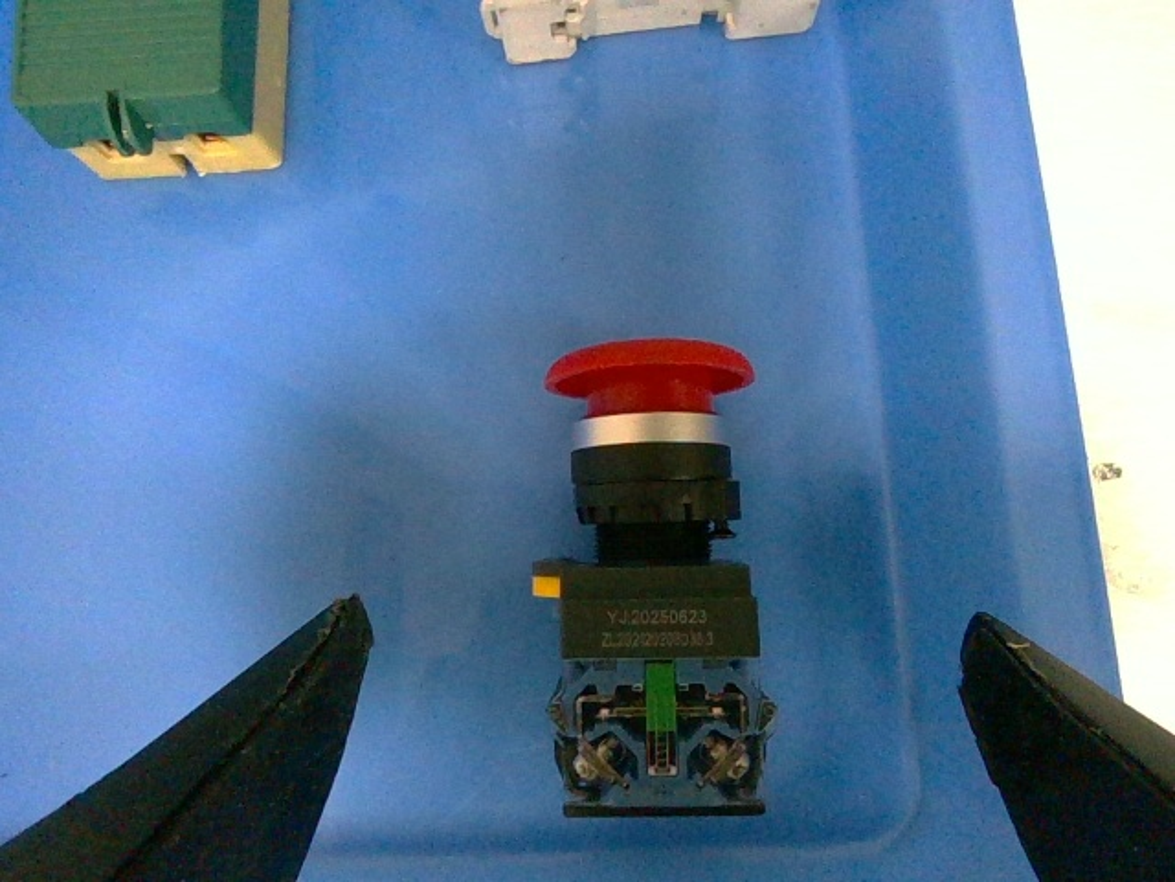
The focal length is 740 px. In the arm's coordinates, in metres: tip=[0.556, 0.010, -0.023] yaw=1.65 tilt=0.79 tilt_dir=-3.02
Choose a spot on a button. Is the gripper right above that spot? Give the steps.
Button: at (647, 609)
Where the gripper would land: (645, 612)
Offset right in the image ≈ 0.000 m
Offset up in the image ≈ 0.001 m
Image right, in the arm's axes = (cos(yaw), sin(yaw)) = (cos(1.65), sin(1.65)) = (-0.079, 0.997)
Image up, in the arm's axes = (-sin(yaw), cos(yaw)) = (-0.997, -0.079)
Move = offset right * image right + offset up * image up = 0.000 * (-0.079, 0.997) + 0.001 * (-0.997, -0.079) = (-0.001, 0.000) m
Target = tip + move = (0.556, 0.010) + (-0.001, 0.000) = (0.555, 0.010) m
Length of the move = sqrt((-0.001)^2 + 0.000^2) = 0.001 m
Lined up (within 0.02 m)? 0.001 < 0.02, so yes
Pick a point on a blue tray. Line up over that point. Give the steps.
Blue tray: at (369, 462)
Where the gripper would land: (645, 612)
Offset right in the image ≈ -0.057 m
Offset up in the image ≈ 0.033 m
Image right, in the arm's axes = (cos(yaw), sin(yaw)) = (cos(1.65), sin(1.65)) = (-0.079, 0.997)
Image up, in the arm's axes = (-sin(yaw), cos(yaw)) = (-0.997, -0.079)
Move = offset right * image right + offset up * image up = -0.057 * (-0.079, 0.997) + 0.033 * (-0.997, -0.079) = (-0.028, -0.059) m
Target = tip + move = (0.556, 0.010) + (-0.028, -0.059) = (0.528, -0.049) m
Length of the move = sqrt((-0.028)^2 + (-0.059)^2) = 0.065 m
Lined up to begin with (within 0.02 m)? 0.065 >= 0.02, so no
